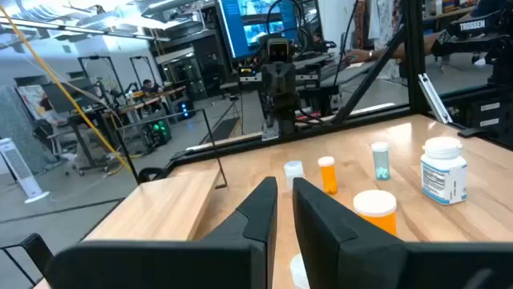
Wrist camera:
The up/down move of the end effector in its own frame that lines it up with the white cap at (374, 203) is ten centimetres down.
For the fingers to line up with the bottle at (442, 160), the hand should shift twenty-three centimetres to the right.
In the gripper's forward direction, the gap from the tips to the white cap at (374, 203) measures fifteen centimetres.
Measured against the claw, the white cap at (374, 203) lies right.
